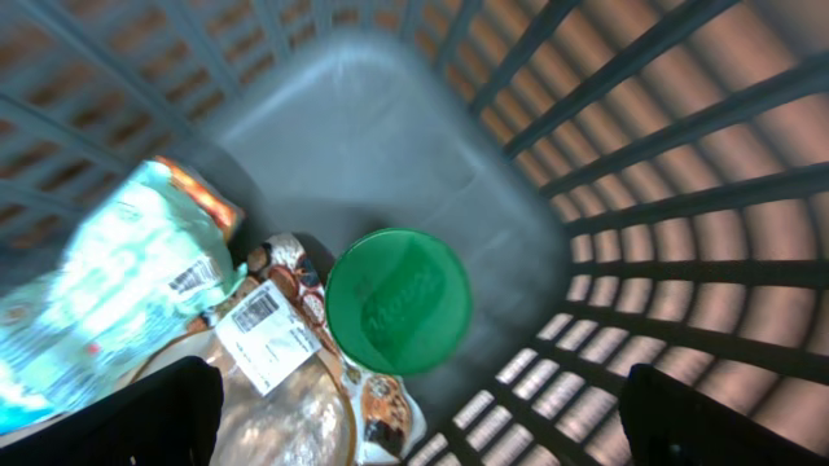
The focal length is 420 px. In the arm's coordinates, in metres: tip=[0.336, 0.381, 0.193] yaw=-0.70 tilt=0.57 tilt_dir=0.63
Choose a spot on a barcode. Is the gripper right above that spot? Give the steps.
Barcode: at (263, 306)
Going straight down, the gripper lands at: (384, 333)
Error right in the image ≈ -0.062 m
Error up in the image ≈ 0.007 m
Image right, in the arm's axes = (cos(yaw), sin(yaw)) = (cos(-0.70), sin(-0.70)) = (0.765, -0.644)
Image up, in the arm's axes = (-sin(yaw), cos(yaw)) = (0.644, 0.765)
Move = error right · image right + error up · image up = -0.062 · (0.765, -0.644) + 0.007 · (0.644, 0.765) = (-0.043, 0.045) m
Goal = tip + move = (0.336, 0.381) + (-0.043, 0.045) = (0.293, 0.426) m
Distance to move = √((-0.043)² + 0.045²) = 0.062 m
Lined up (within 0.02 m)? 0.062 ≥ 0.02, so no
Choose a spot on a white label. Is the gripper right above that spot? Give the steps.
White label: at (266, 337)
Going straight down, the gripper lands at: (384, 333)
Error right in the image ≈ -0.059 m
Error up in the image ≈ -0.009 m
Image right, in the arm's axes = (cos(yaw), sin(yaw)) = (cos(-0.70), sin(-0.70)) = (0.765, -0.644)
Image up, in the arm's axes = (-sin(yaw), cos(yaw)) = (0.644, 0.765)
Move = error right · image right + error up · image up = -0.059 · (0.765, -0.644) + (-0.009) · (0.644, 0.765) = (-0.051, 0.031) m
Goal = tip + move = (0.336, 0.381) + (-0.051, 0.031) = (0.285, 0.412) m
Distance to move = √((-0.051)² + 0.031²) = 0.060 m
Lined up (within 0.02 m)? 0.060 ≥ 0.02, so no
